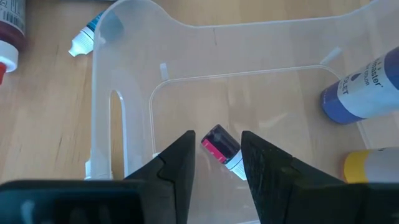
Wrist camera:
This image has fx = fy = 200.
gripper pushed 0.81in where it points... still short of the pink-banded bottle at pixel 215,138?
yes

